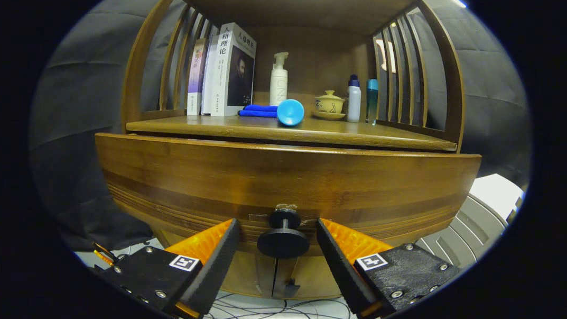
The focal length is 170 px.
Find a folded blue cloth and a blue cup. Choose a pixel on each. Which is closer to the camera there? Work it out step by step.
Folded blue cloth: pixel (258, 112), depth ≈ 37.1 cm
Blue cup: pixel (290, 112), depth ≈ 19.1 cm
Depths: 19.1 < 37.1
Closer to the camera: blue cup
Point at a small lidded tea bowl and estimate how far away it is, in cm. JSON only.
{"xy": [329, 104], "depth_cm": 38.7}
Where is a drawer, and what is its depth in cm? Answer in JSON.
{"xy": [288, 184], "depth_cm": 13.3}
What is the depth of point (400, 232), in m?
0.139
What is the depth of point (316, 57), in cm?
46.9
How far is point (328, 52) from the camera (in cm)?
45.9
